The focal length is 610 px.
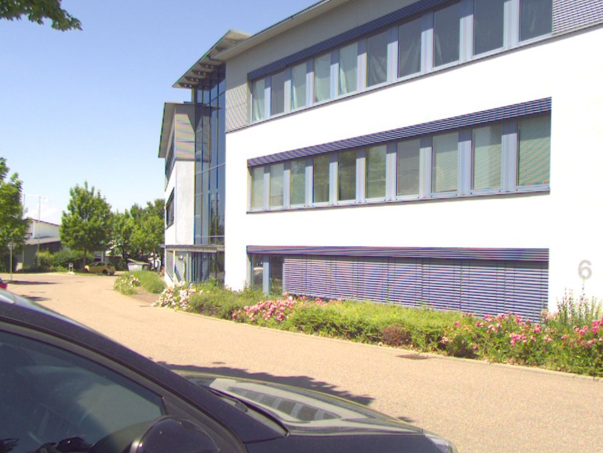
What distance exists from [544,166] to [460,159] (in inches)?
84.8

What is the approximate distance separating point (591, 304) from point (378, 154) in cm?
740

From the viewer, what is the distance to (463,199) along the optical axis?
52.0 ft

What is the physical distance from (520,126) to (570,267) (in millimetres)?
3366

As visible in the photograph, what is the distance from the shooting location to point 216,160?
28.8 m

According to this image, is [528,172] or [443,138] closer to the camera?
[528,172]

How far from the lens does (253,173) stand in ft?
78.0

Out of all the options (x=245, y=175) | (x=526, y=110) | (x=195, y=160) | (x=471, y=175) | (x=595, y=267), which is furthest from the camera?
(x=195, y=160)

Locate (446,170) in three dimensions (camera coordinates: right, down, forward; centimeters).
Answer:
(388, -144, 1716)

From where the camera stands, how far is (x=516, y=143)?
1498cm

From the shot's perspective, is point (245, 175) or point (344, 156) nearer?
point (344, 156)

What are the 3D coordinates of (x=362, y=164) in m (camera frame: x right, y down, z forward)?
(1.81, -1.78, 18.97)

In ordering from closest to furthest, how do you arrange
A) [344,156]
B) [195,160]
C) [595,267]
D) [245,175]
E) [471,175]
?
[595,267] → [471,175] → [344,156] → [245,175] → [195,160]

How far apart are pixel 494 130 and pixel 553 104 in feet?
5.49

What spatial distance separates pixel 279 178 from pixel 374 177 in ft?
15.7

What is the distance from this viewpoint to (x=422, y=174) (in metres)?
17.1

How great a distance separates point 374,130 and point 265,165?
577cm

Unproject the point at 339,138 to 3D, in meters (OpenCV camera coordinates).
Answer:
(1.14, -2.65, 19.56)

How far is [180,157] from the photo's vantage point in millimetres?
32354

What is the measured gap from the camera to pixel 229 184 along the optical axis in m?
24.7

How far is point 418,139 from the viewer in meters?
17.5

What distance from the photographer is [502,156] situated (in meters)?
15.4

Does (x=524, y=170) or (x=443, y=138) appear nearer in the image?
(x=524, y=170)
